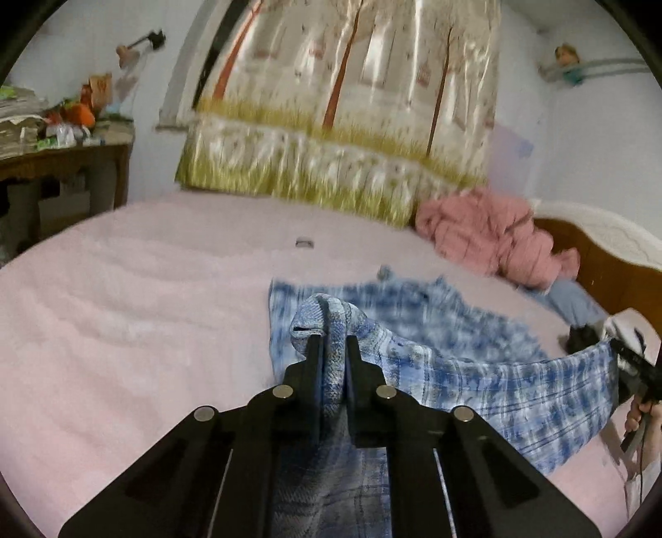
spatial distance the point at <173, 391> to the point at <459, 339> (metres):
0.416
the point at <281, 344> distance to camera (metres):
0.298
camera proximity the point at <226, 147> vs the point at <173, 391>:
point at <173, 391>
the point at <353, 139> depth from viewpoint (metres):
1.059
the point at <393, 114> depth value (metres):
0.973
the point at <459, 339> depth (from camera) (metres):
0.382
